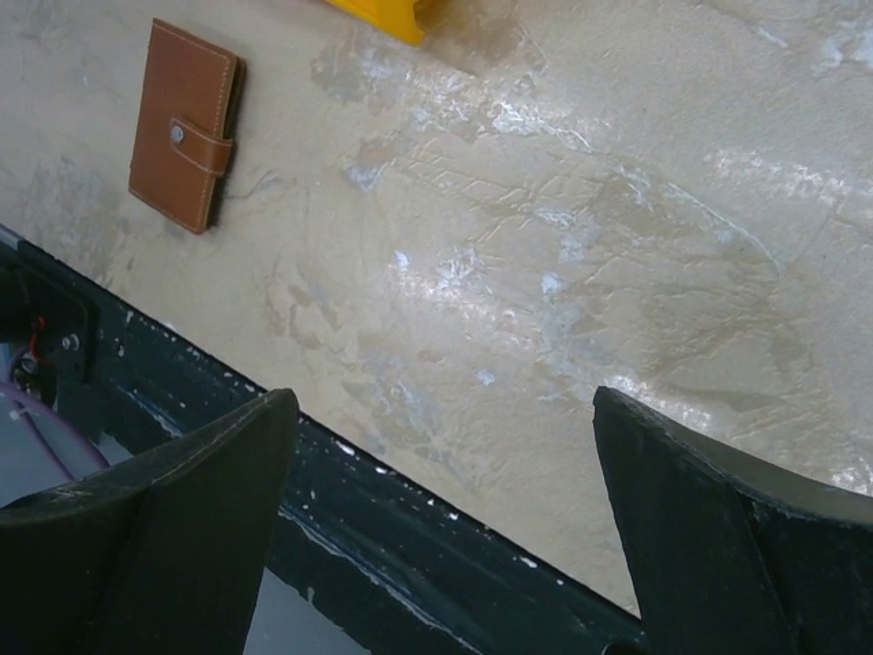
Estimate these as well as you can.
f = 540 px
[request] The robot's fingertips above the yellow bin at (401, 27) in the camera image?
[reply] no
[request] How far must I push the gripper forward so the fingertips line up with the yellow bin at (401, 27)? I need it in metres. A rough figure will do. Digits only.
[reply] 0.14
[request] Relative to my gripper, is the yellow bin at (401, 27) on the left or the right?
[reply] left
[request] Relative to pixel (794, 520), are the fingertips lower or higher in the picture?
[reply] higher
